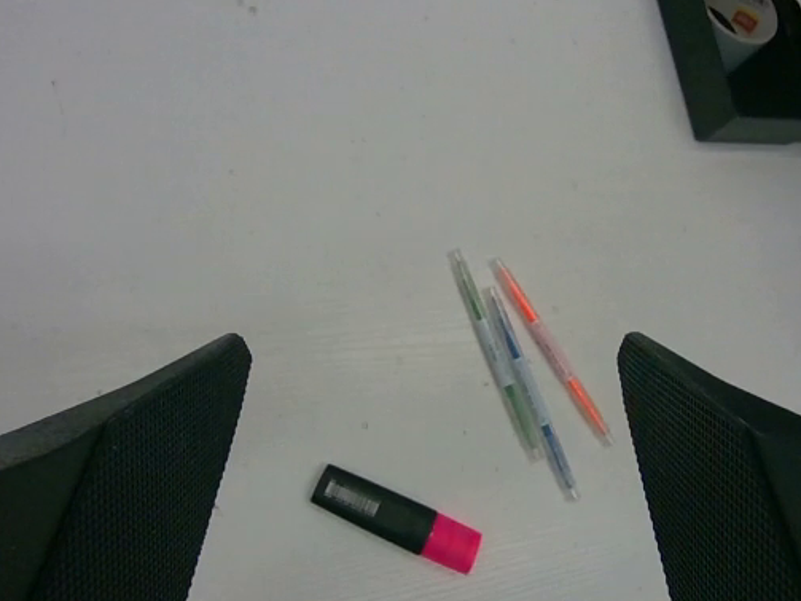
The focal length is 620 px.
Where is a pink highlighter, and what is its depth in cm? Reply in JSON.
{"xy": [398, 518], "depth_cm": 36.1}
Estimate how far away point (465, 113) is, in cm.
47.6
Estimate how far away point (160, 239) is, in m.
0.383
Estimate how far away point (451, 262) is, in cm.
43.7
